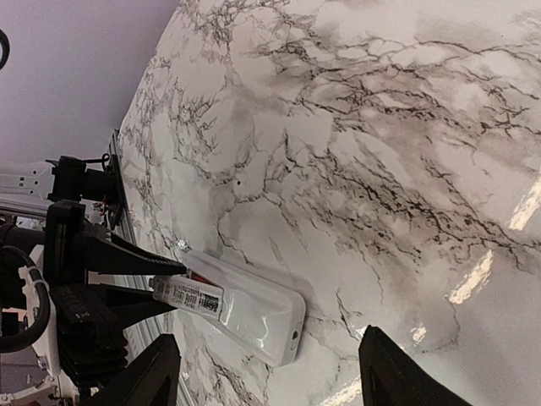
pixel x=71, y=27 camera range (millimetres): 470
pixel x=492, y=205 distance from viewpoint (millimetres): 99
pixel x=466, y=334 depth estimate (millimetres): 96
